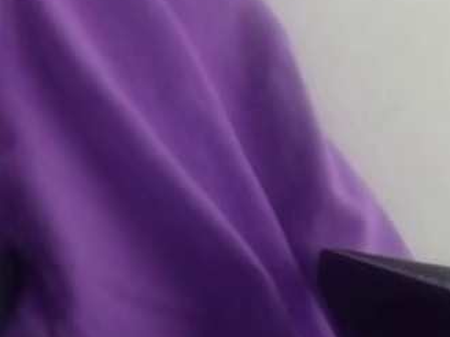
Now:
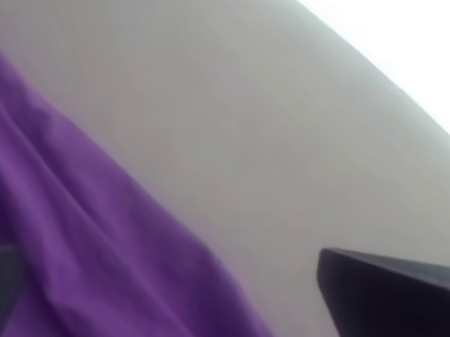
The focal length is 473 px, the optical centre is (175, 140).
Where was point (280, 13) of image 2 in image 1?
out of view
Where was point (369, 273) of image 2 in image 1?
on the gripper
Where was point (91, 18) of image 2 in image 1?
out of view
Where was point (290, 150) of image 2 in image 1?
out of view
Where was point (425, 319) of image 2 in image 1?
on the gripper
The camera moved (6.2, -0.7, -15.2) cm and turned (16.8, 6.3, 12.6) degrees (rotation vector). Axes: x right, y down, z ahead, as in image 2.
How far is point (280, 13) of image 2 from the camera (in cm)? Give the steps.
Same point in image 1: out of view, so can't triangulate
Depth ≈ 38.7 cm
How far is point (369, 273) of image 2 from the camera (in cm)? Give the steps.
Same point in image 1: it moves with the camera, so can't triangulate
Depth ≈ 8.0 cm
